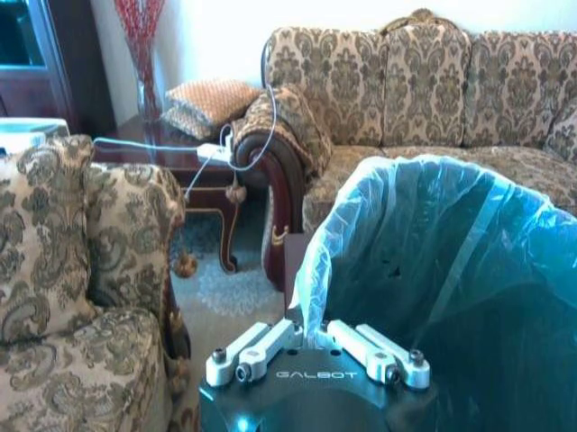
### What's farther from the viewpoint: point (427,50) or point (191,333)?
point (427,50)

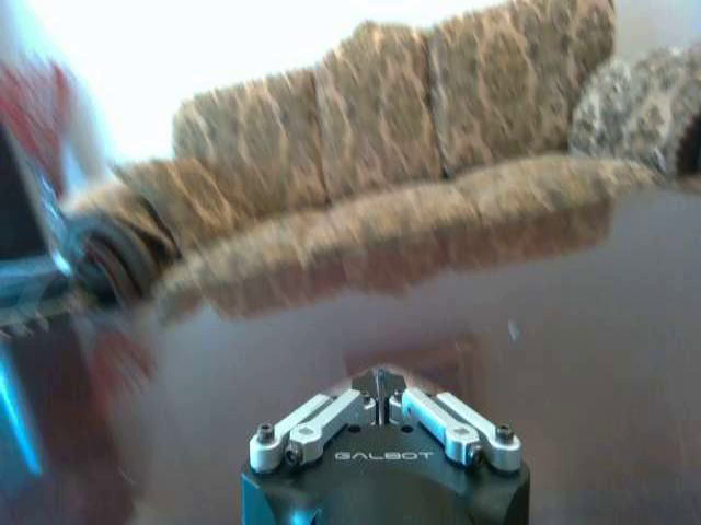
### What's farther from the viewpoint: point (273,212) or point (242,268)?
point (273,212)

